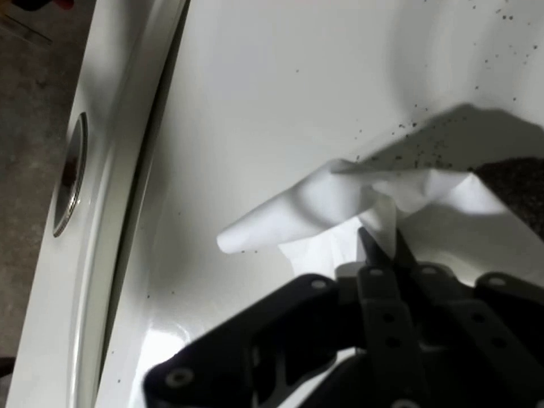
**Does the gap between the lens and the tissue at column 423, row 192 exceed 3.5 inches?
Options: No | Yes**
Yes

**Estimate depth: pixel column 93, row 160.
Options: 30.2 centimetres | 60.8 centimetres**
30.2 centimetres

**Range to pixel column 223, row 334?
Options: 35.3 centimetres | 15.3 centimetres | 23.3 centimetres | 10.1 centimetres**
10.1 centimetres

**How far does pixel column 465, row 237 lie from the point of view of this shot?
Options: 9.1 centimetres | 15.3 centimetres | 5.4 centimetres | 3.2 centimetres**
15.3 centimetres

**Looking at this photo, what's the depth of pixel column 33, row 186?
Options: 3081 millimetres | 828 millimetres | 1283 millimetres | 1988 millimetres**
1283 millimetres

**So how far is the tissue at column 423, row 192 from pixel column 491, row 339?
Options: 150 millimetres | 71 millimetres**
71 millimetres

